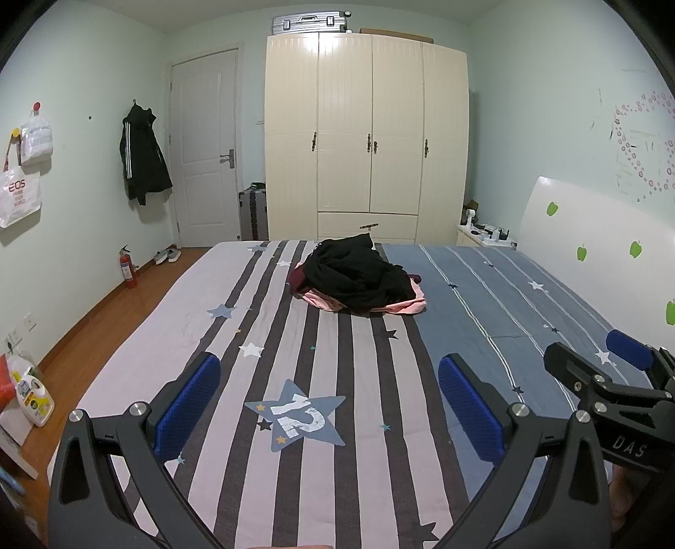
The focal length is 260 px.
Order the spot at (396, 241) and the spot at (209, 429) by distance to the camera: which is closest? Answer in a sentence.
For the spot at (396, 241) versus the spot at (209, 429), closer to the camera is the spot at (209, 429).
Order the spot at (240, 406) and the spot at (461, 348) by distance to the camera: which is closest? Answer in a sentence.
For the spot at (240, 406) versus the spot at (461, 348), closer to the camera is the spot at (240, 406).
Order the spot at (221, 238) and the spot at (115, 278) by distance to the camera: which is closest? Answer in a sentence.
For the spot at (221, 238) versus the spot at (115, 278), closer to the camera is the spot at (115, 278).
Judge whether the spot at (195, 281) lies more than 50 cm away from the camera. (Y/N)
Y
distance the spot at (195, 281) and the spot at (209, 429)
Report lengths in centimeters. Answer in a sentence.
The Euclidean distance from the spot at (195, 281) to the spot at (209, 429) measures 72.6 cm.
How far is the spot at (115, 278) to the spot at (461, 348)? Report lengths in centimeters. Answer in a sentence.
The vector from the spot at (115, 278) to the spot at (461, 348) has a length of 247.6 cm.
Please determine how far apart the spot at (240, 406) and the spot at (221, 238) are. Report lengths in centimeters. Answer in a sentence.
Going straight from the spot at (240, 406) to the spot at (221, 238) covers 241.5 cm.
